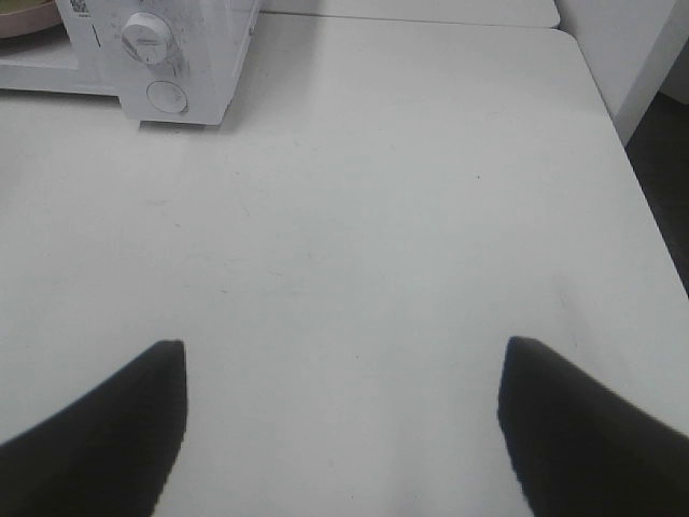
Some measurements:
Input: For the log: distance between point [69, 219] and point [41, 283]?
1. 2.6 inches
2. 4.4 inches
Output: 1.
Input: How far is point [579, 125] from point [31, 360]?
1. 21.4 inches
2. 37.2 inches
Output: 1.
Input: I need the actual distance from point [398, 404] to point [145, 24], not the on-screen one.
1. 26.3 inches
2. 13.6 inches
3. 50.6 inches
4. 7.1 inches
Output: 2.
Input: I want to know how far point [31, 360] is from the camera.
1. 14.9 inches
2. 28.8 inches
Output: 1.
